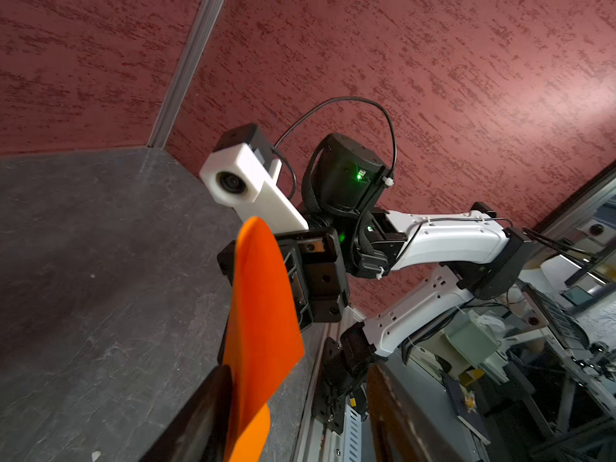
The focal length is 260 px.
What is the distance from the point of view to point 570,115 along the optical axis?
2.003ft

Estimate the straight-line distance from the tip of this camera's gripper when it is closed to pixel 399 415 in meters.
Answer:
0.038

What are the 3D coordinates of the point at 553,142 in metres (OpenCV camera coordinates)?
(0.583, -0.198, 0.633)

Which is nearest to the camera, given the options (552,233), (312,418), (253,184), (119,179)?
(253,184)

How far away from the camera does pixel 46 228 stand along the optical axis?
0.421m

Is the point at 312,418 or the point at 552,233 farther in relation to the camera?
the point at 552,233

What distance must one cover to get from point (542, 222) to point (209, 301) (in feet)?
2.763

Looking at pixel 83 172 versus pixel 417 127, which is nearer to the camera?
pixel 83 172

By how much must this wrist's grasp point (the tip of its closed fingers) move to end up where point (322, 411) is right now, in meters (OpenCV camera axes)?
(0.030, 0.276, 0.408)

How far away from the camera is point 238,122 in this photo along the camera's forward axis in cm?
76.9

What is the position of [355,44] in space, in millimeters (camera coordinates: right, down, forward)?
(118, -439, 649)

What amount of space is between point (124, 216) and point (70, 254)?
0.141 m

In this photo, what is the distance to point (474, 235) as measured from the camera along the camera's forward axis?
0.369m

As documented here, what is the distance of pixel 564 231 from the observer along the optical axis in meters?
0.668

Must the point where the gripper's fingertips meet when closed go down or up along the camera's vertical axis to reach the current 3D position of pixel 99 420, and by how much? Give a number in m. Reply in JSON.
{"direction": "down", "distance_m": 0.166}

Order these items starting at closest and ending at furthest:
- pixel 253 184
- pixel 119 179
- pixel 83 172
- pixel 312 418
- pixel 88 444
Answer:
1. pixel 253 184
2. pixel 88 444
3. pixel 312 418
4. pixel 83 172
5. pixel 119 179

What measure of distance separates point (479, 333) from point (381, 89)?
2.462 ft

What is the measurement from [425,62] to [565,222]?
50.5 centimetres

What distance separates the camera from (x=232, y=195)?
0.177 m

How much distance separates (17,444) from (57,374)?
0.068 meters

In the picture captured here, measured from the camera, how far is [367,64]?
0.657m

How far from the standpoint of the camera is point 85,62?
507 mm

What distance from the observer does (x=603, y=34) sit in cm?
55.8

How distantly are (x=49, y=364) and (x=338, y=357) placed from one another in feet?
1.536

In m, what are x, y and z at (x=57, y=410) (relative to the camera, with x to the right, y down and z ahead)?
(-0.290, 0.194, 0.291)

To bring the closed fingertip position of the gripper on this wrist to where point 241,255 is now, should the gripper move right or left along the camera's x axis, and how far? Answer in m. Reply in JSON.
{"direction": "left", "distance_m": 0.021}

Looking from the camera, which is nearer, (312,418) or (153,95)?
(312,418)
